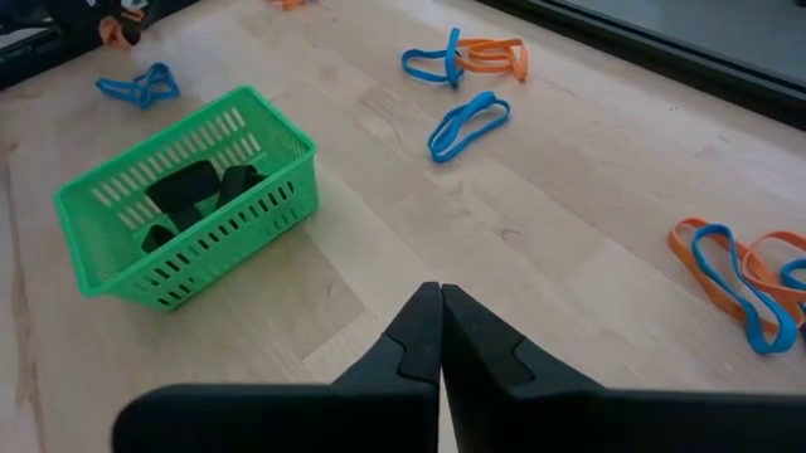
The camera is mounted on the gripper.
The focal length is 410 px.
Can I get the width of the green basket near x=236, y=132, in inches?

5.9 inches

